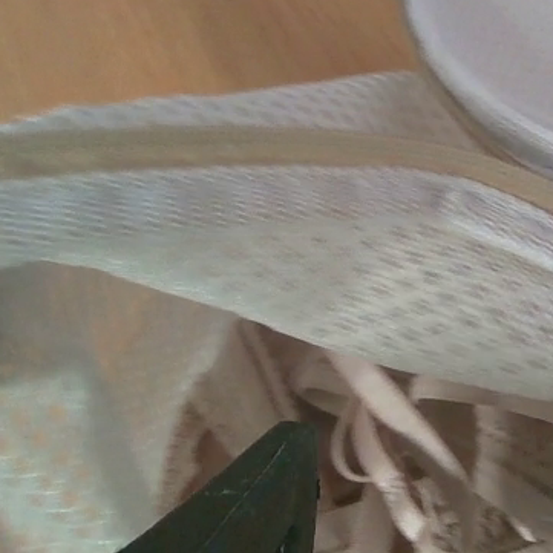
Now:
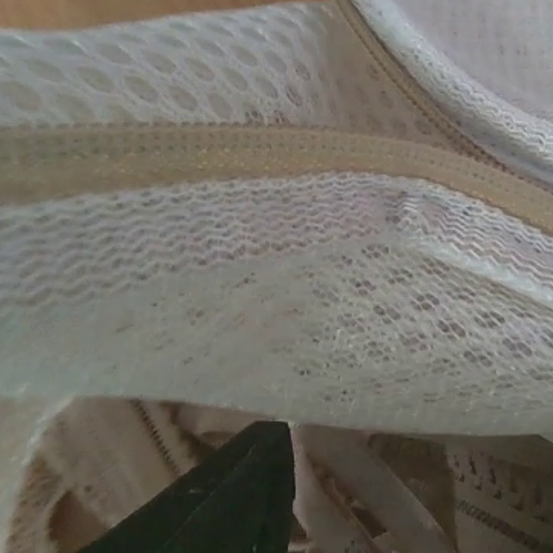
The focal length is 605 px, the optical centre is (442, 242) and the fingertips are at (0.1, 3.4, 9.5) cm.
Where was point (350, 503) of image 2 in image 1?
[399, 452]
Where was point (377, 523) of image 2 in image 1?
[418, 467]
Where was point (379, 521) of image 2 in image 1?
[419, 466]
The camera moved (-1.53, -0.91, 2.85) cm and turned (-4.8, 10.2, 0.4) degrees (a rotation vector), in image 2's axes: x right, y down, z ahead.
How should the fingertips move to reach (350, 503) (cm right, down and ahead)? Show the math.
Same point in image 1: (399, 452)
Lens distortion: small
With the camera's turn undone = (399, 452) rotated by (4.8, -10.2, -0.4) degrees = (292, 402)
Shift in y = 402 − 503 = -101 px
Pixels from centre = 402 − 242 = 160 px
Depth = (focal length × move down − pixels from centre × move ahead) ÷ shift = (605 × (-0.91) − 160 × 2.85) ÷ (-101) = (-550.55 − 456) ÷ (-101) = -1006.55 ÷ (-101) = 10.0 cm
Right of the camera = (x − centre x) × depth ÷ focal length = (350 − 442) × 10.0 ÷ 605 = -1.5 cm
Down from the camera = (y − centre y) × depth ÷ focal length = (503 − 242) × 10.0 ÷ 605 = 4.3 cm
Offset = (right, down, depth) − fingertips = (-1.5, 4.3, 10.0) − (0.1, 3.4, 9.5) = (-1.6, 0.9, 0.5) cm
If I closed now, would that point be between the fingertips? maybe
